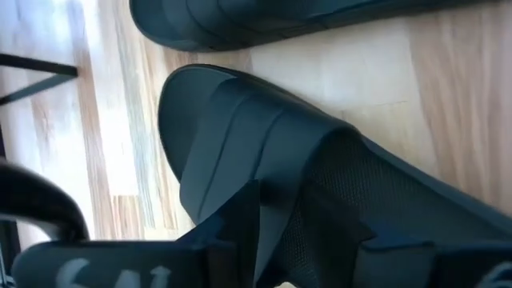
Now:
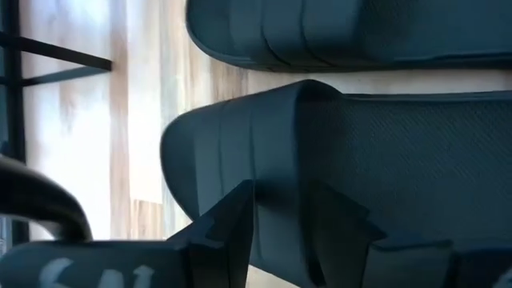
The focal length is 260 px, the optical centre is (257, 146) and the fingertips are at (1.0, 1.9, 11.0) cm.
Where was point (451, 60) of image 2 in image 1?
[351, 11]
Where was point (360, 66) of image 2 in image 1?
[284, 29]
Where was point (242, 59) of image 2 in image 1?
[186, 42]
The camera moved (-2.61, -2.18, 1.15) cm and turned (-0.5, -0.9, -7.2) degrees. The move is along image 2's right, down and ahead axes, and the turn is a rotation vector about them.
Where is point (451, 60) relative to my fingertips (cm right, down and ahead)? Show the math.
In image 1: (351, 11)
Lens distortion: small
Without the rotation = (351, 11) rotated by (0.5, 0.9, 7.2) degrees = (373, 21)
Shift in x = 373 - 451 = -78 px
Pixels from centre = 373 - 257 = 116 px
Depth = (focal length * move right - pixels from centre * move ahead) / shift = (260 * (-2.61) - 116 * 1.15) / (-78) = (-678.6 - 133.4) / (-78) = -812 / (-78) = 10.4 cm
Right of the camera ≈ 7.9 cm
Down from the camera ≈ -3.5 cm
Offset = (right, down, depth) - fingertips = (7.9, -3.5, 10.4) - (1.0, 1.9, 11.0) = (6.9, -5.4, -0.6) cm
Between the fingers? no
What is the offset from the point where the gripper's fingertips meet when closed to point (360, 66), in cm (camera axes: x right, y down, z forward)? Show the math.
In image 1: (284, 29)
Lens distortion: small
Without the rotation = (284, 29) rotated by (0.5, 0.9, 7.2) degrees = (303, 31)
Shift in x = 303 - 360 = -57 px
Pixels from centre = 303 - 257 = 46 px
Depth = (focal length * move right - pixels from centre * move ahead) / shift = (260 * (-2.61) - 46 * 1.15) / (-57) = (-678.6 - 52.9) / (-57) = -731.5 / (-57) = 12.8 cm
Right of the camera = (x - centre x) * depth / focal length = (360 - 257) * 12.8 / 260 = 5.1 cm
Down from the camera = (y - centre y) * depth / focal length = (66 - 146) * 12.8 / 260 = -3.9 cm
Offset = (right, down, depth) - fingertips = (5.1, -3.9, 12.8) - (1.0, 1.9, 11.0) = (4.1, -5.8, 1.8) cm
Between the fingers? no
